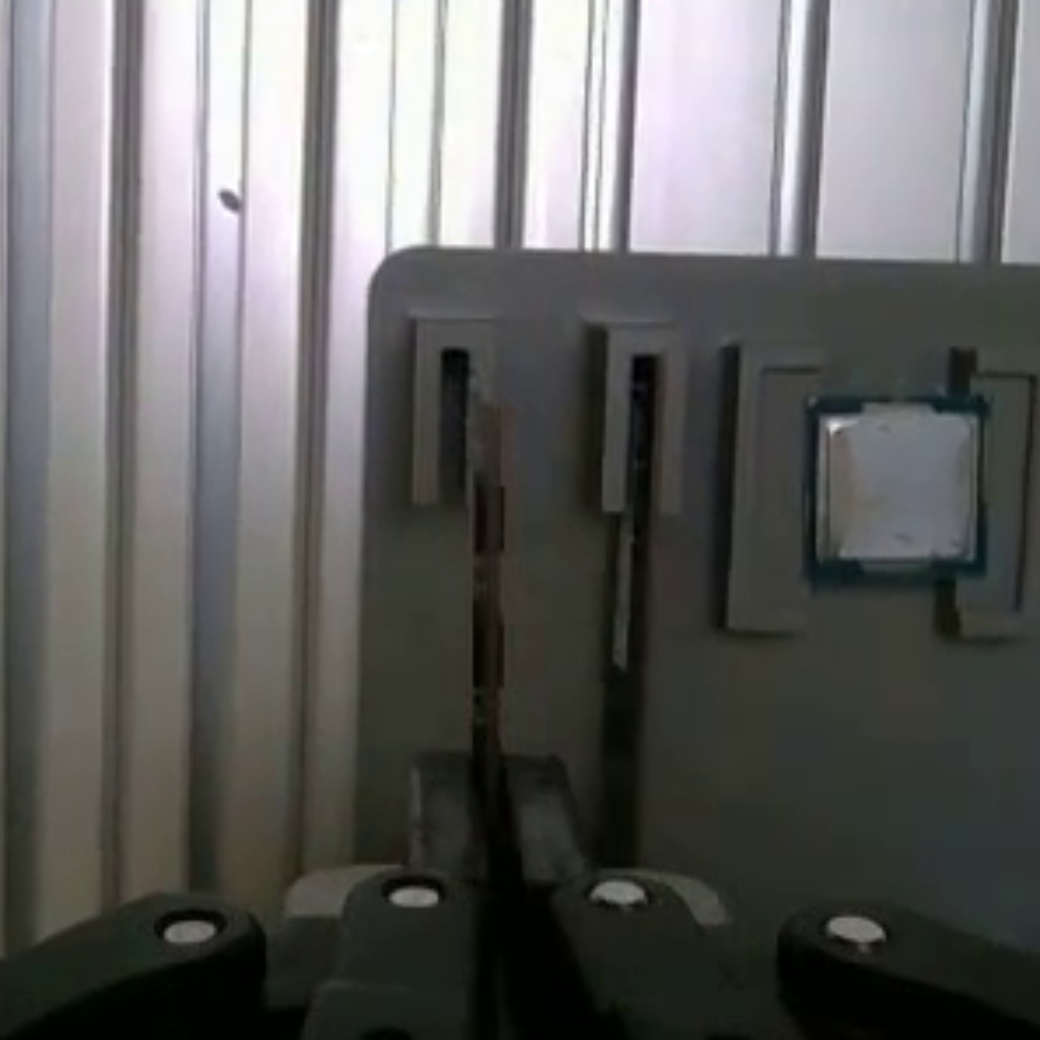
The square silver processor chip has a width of 32 mm.
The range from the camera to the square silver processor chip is 271 mm.
